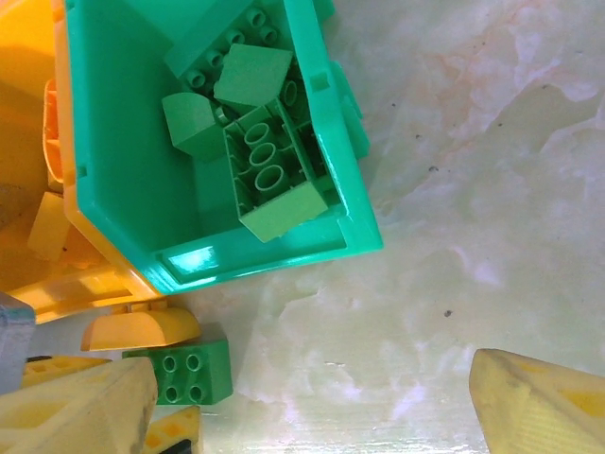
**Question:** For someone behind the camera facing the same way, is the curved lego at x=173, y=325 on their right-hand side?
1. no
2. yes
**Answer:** 1. no

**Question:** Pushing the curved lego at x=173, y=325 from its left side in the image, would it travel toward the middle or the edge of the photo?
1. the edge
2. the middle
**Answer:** 2. the middle

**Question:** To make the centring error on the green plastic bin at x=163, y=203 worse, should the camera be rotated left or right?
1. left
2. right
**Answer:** 2. right

